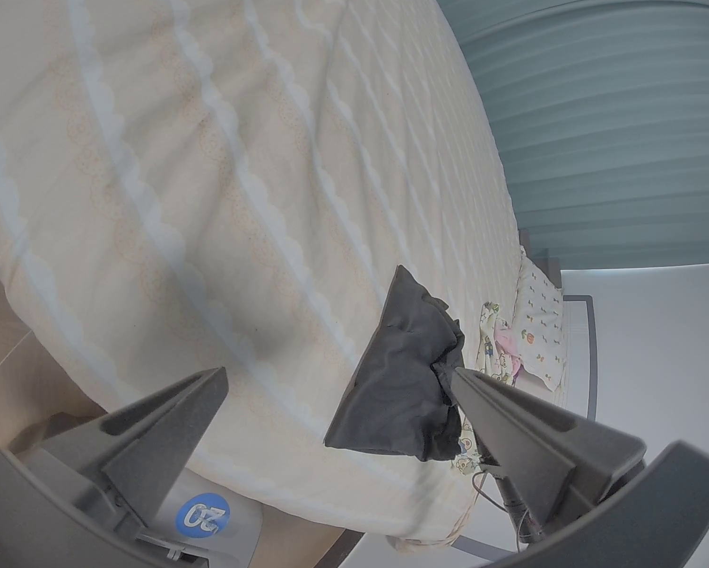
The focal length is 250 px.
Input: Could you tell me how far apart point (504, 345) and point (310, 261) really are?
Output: Around 24.0 inches
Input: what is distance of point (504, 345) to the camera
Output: Around 23.3 inches
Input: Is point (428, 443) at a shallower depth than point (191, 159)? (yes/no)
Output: No
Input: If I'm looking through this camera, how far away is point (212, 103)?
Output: Around 5.0 inches
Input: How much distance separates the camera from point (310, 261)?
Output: Around 8.1 inches
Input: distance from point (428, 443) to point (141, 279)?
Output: Around 16.8 inches
